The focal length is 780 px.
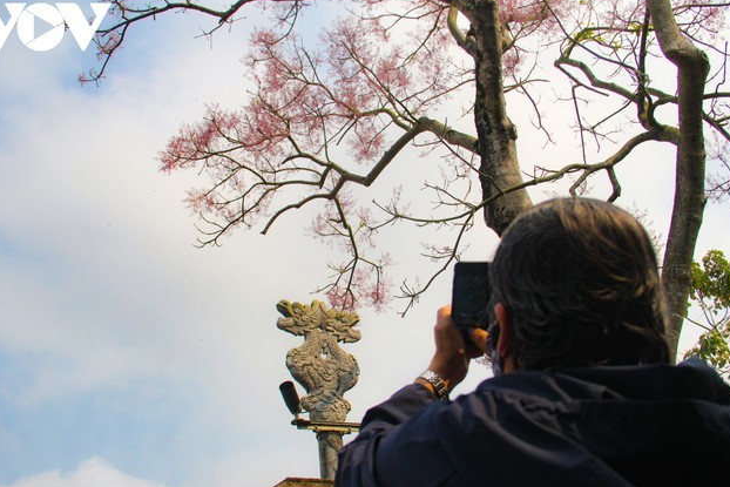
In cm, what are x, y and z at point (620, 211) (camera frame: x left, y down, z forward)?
(-38, -5, 116)

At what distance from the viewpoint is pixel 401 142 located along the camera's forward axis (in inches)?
227

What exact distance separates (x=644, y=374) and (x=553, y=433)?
0.15 m

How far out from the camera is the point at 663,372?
101 cm

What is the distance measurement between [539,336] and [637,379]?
0.50ft

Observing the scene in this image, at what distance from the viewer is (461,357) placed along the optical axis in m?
1.44

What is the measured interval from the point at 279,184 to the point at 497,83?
2410mm

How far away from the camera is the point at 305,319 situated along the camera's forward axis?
5.63 metres

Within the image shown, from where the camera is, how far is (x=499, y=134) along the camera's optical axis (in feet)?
13.8

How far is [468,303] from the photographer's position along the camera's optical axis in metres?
1.39

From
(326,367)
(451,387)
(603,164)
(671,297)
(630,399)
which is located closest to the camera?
(630,399)

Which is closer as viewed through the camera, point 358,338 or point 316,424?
point 316,424

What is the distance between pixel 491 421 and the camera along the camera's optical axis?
101 centimetres

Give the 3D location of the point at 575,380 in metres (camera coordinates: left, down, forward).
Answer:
(-0.28, 0.18, 1.02)

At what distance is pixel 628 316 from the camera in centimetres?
110

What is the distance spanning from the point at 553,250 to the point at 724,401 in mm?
307

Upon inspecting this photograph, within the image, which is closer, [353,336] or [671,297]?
[671,297]

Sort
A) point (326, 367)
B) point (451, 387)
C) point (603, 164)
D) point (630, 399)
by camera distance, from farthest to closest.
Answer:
point (326, 367) → point (603, 164) → point (451, 387) → point (630, 399)

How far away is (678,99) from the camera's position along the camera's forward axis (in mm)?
3838

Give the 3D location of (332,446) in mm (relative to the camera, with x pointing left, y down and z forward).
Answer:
(198, 1245, 4778)

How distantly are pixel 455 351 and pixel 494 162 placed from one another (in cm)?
282

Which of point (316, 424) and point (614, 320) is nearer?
point (614, 320)

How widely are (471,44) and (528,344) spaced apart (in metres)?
3.61
